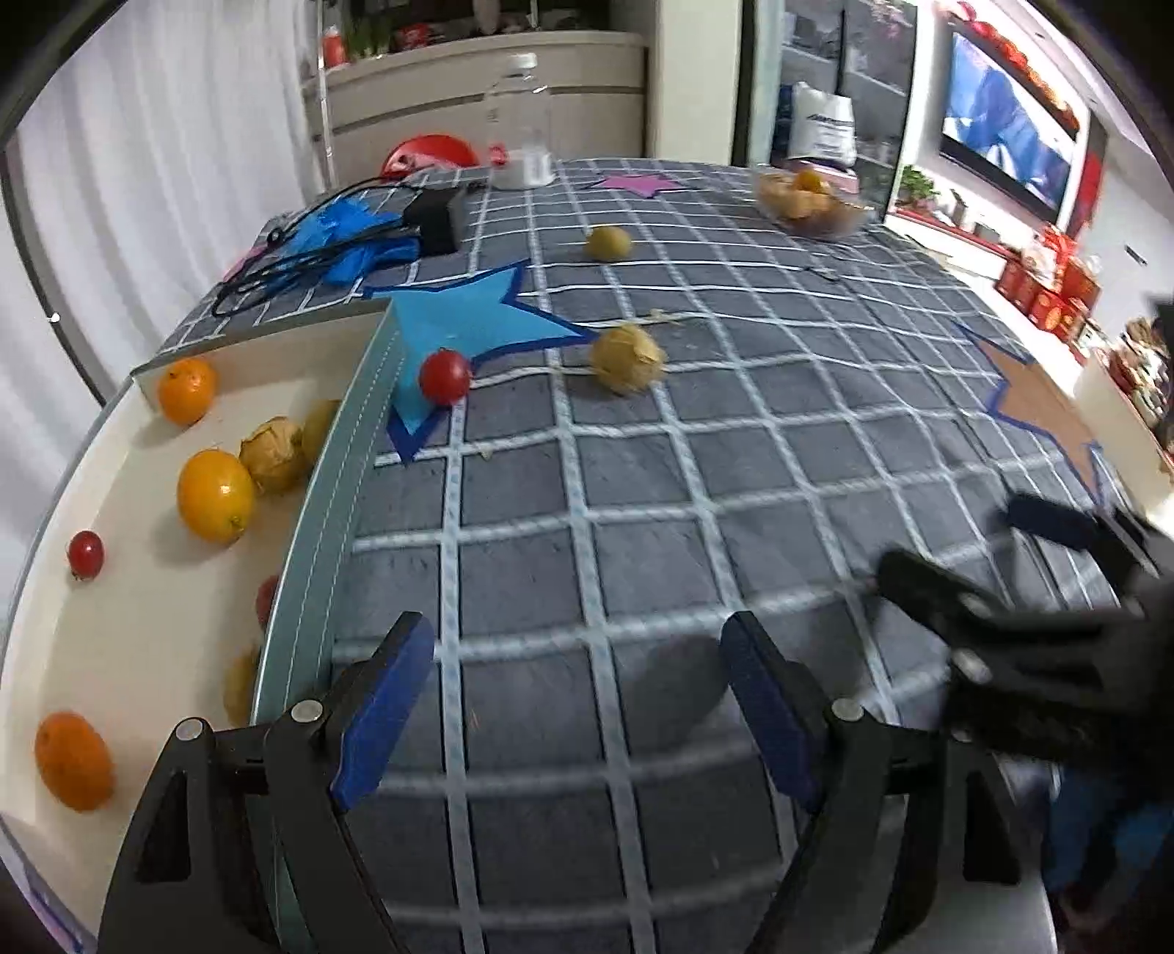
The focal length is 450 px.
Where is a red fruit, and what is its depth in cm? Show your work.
Pixel: (446, 376)
Edge pixels: (425, 397), (464, 358)
Apparent size = √((464 − 425)² + (397 − 358)²) = 55 px
Actual size ≈ 2.2 cm
Depth = focal length × actual size ÷ apparent size = 450 × 2.2 ÷ 55 = 18.0 cm
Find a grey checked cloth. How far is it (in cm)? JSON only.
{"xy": [577, 793], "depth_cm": 9.5}
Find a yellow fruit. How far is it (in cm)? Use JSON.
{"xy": [213, 492], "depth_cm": 11.7}
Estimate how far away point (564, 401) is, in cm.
17.5
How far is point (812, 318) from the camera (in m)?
0.219
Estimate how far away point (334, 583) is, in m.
0.124
